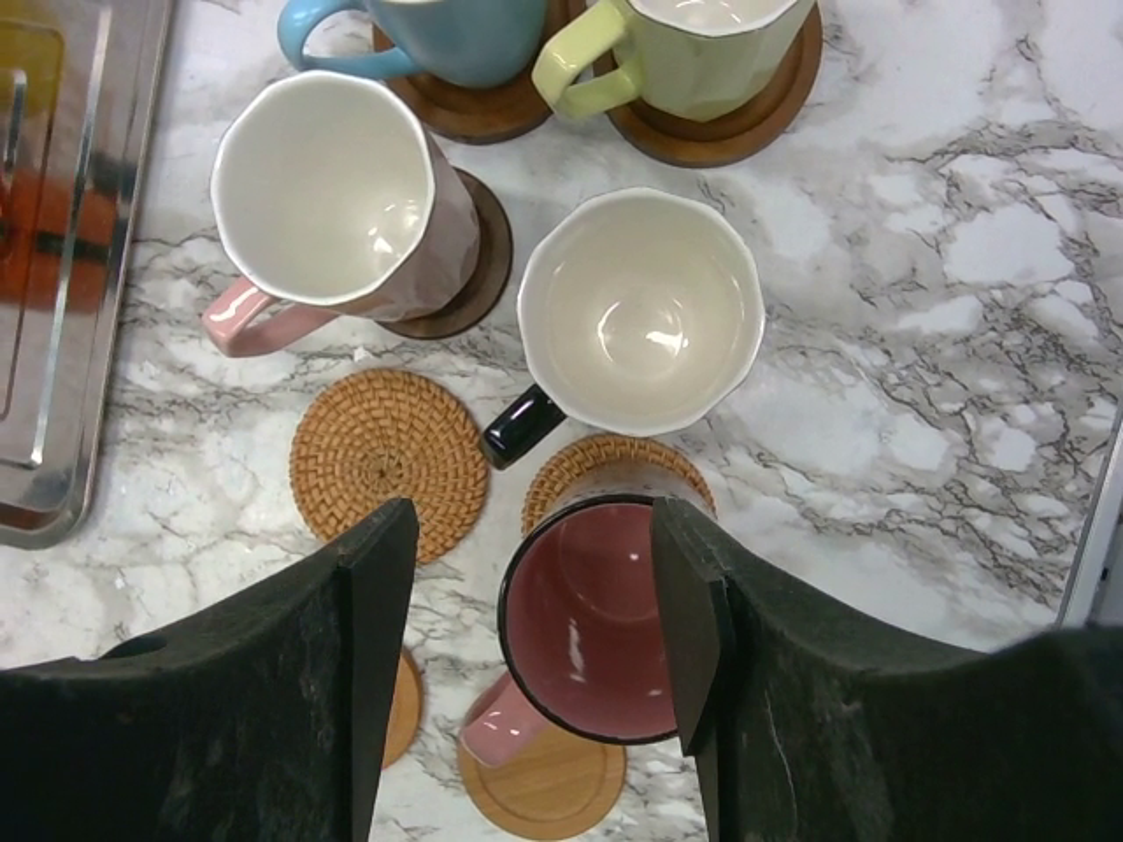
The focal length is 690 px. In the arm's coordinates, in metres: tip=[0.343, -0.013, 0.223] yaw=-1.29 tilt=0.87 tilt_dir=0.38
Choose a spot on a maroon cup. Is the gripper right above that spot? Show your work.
Maroon cup: pixel (597, 621)
Where the gripper would land: (592, 453)
Error right in the image ≈ 0.003 m
Error up in the image ≈ -0.082 m
Image right, in the arm's axes = (cos(yaw), sin(yaw)) = (cos(-1.29), sin(-1.29)) = (0.277, -0.961)
Image up, in the arm's axes = (-sin(yaw), cos(yaw)) = (0.961, 0.277)
Move = error right × image right + error up × image up = 0.003 × (0.277, -0.961) + (-0.082) × (0.961, 0.277) = (-0.078, -0.026) m
New position = tip + move = (0.343, -0.013) + (-0.078, -0.026) = (0.265, -0.039) m
Length of the move = √((-0.078)² + (-0.026)²) = 0.082 m
Lined up (within 0.02 m)? 0.082 ≥ 0.02, so no
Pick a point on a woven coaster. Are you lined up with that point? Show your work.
Woven coaster: pixel (606, 451)
Where the gripper would land: (592, 453)
Error right in the image ≈ 0.008 m
Error up in the image ≈ 0.001 m
Image right, in the arm's axes = (cos(yaw), sin(yaw)) = (cos(-1.29), sin(-1.29)) = (0.277, -0.961)
Image up, in the arm's axes = (-sin(yaw), cos(yaw)) = (0.961, 0.277)
Move = error right × image right + error up × image up = 0.008 × (0.277, -0.961) + 0.001 × (0.961, 0.277) = (0.003, -0.007) m
New position = tip + move = (0.343, -0.013) + (0.003, -0.007) = (0.346, -0.020) m
Length of the move = √(0.003² + (-0.007)²) = 0.008 m
Lined up (within 0.02 m)? 0.008 < 0.02, so yes
